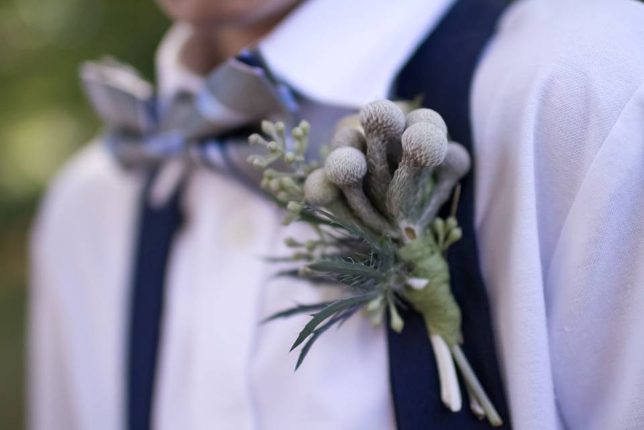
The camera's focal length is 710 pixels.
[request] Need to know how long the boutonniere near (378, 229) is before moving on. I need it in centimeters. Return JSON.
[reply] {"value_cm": 10.9}
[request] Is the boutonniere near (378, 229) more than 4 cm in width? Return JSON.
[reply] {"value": true}
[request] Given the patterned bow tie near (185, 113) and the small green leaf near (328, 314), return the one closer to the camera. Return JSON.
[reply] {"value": "small green leaf"}
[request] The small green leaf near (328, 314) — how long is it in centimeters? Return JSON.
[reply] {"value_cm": 3.1}
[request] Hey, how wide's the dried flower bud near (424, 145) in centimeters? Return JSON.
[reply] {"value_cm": 1.4}
